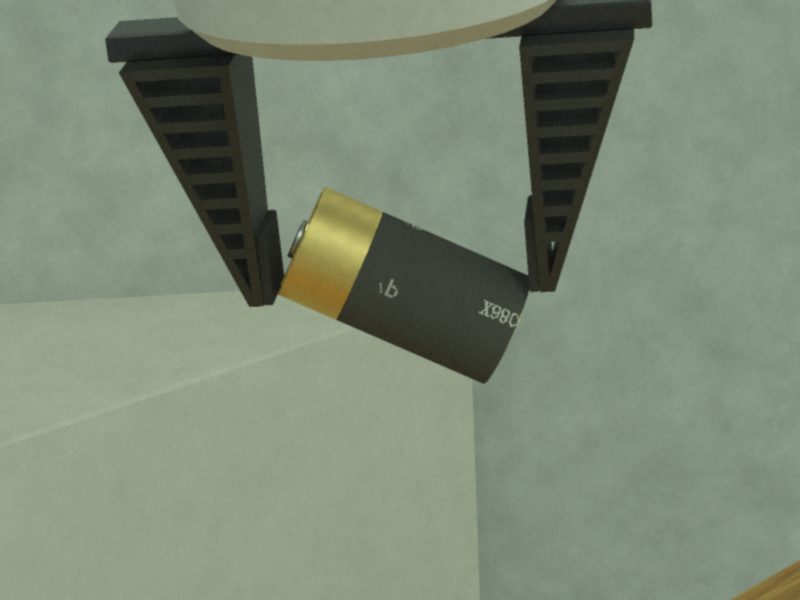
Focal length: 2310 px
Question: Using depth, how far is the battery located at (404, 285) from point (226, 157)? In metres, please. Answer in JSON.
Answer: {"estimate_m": 0.05}

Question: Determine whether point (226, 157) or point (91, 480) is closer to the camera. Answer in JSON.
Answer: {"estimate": "point (226, 157)"}

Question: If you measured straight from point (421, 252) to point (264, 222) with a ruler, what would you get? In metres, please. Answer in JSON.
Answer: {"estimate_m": 0.04}

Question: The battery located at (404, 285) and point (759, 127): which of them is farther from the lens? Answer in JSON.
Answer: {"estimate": "point (759, 127)"}

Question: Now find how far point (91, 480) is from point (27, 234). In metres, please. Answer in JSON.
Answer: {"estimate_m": 0.52}

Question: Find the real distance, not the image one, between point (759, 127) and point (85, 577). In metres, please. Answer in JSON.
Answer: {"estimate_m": 1.01}

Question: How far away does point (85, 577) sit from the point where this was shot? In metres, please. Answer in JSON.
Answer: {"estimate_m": 2.32}

